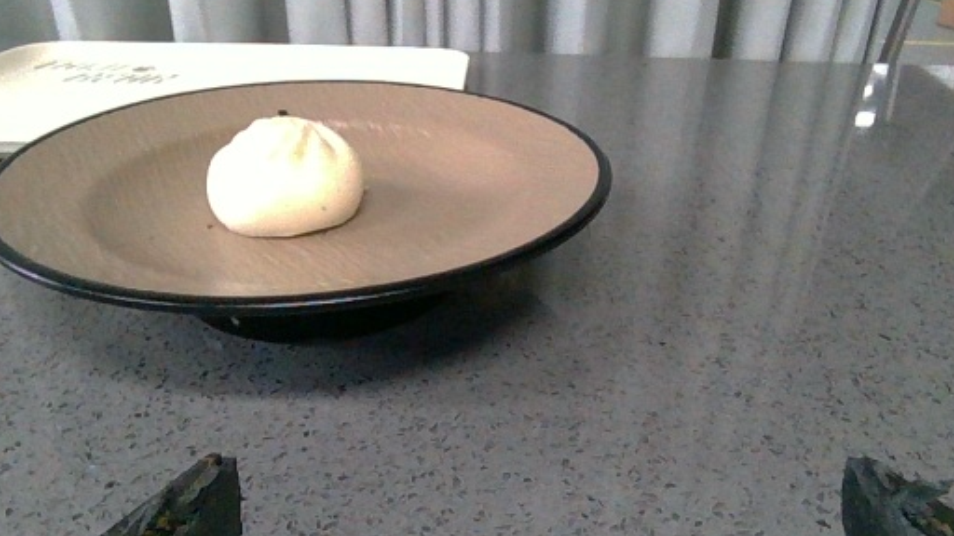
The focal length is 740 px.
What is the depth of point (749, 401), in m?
0.235
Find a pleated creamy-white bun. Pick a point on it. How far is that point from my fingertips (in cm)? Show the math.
Where the fingertips would meet: at (522, 479), depth ≈ 10.0 cm
Pleated creamy-white bun: at (287, 177), depth ≈ 26.5 cm
Ahead = object depth - fingertip depth = 26.5 - 10.0 = 16.5 cm
Right of the fingertips ≈ -7.1 cm
Down from the fingertips ≈ -7.1 cm
Straight-line distance = sqrt(ahead^2 + right^2 + down^2) = sqrt(16.5^2 + (-7.1)^2 + (-7.1)^2) = 19.3 cm
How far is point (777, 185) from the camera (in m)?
0.405
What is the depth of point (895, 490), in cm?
8.9
